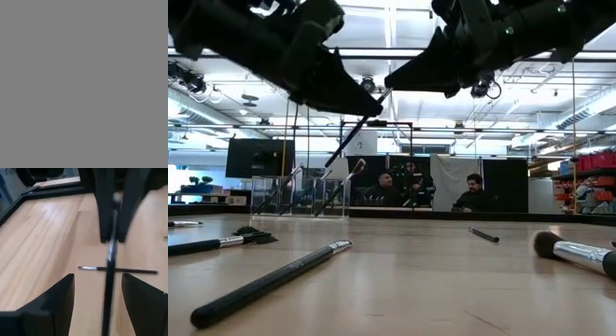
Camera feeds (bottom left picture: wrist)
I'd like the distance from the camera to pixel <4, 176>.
2.497 meters.
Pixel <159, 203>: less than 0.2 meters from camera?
No.
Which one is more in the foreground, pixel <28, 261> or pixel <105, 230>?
Pixel <105, 230>.
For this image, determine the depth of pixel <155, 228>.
0.343 meters.
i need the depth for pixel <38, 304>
0.064 meters.
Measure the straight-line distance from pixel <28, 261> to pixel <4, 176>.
2.710 meters.
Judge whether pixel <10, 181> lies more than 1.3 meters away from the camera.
Yes.
